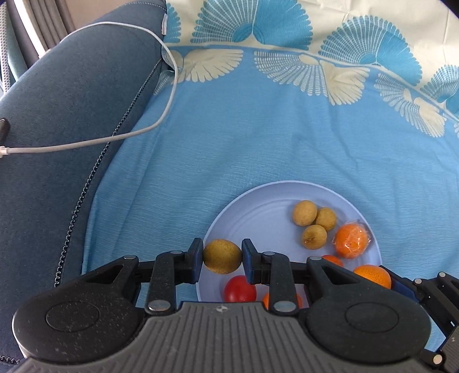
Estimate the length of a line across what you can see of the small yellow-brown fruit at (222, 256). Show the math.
Real size: about 2.3 cm
Endpoints: (222, 239), (222, 274)
Size in the image = 274 - 239 = 35 px
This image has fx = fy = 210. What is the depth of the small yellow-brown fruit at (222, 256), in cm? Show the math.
Distance from the camera = focal length * real size / size in the image = 210 * 2.3 / 35 = 13.8 cm
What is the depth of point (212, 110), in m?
0.31
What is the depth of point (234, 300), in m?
0.17
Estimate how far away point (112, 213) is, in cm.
23.1
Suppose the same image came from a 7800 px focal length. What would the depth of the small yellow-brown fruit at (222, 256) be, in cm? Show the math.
Distance from the camera = focal length * real size / size in the image = 7800 * 2.3 / 35 = 512.6 cm
